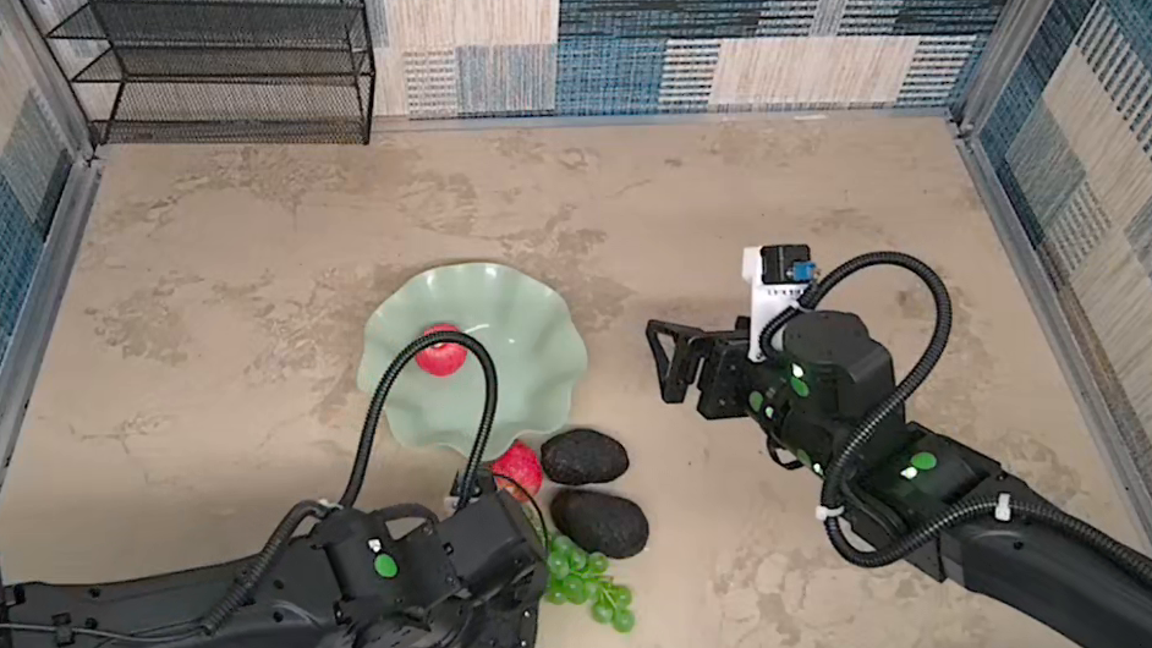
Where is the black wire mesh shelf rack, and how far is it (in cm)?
(196, 4), 112.7 cm
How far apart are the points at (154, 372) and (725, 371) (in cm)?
63.1
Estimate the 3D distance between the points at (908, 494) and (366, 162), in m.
0.779
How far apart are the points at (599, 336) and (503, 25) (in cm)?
40.5
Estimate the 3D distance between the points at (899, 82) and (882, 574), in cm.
66.2
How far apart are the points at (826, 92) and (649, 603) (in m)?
0.726
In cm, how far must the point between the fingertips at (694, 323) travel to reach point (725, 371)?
10.7
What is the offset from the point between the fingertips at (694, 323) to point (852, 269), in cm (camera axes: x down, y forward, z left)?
-5.7, -13.6, -9.0
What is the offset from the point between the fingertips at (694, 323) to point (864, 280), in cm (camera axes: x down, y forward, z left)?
-4.8, -13.4, -9.9
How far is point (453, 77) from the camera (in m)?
1.224
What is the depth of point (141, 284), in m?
1.088
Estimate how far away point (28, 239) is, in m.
1.140
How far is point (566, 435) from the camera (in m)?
0.909
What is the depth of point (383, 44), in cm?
117.5
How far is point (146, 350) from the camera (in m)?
1.024
